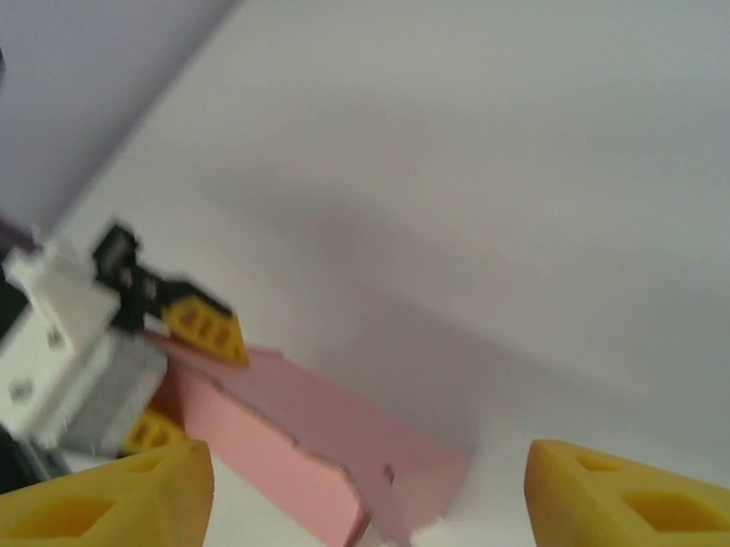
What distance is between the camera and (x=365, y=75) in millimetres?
530

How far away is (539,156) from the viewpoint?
373 millimetres

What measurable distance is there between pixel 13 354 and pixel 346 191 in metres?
0.32

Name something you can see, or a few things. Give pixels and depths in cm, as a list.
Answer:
- box [305,431]: 22.1 cm

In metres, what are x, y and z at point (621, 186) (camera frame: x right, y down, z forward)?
(0.175, -0.059, 0.330)

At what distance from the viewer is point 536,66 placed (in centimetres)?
41.9

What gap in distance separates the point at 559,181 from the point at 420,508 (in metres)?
0.24

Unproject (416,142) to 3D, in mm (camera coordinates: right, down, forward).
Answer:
(47, -118, 442)

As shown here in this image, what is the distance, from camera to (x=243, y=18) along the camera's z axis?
0.75 m

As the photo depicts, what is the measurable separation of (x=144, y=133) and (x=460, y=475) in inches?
26.17

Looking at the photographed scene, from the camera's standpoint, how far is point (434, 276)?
0.37 metres

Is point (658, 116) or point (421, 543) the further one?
point (658, 116)

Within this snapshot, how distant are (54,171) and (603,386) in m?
0.74

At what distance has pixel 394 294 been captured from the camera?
0.38m

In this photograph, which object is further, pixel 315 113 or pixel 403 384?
pixel 315 113

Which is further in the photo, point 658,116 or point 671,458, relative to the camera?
point 658,116

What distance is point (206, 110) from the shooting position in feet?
2.17

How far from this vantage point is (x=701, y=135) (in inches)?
12.61
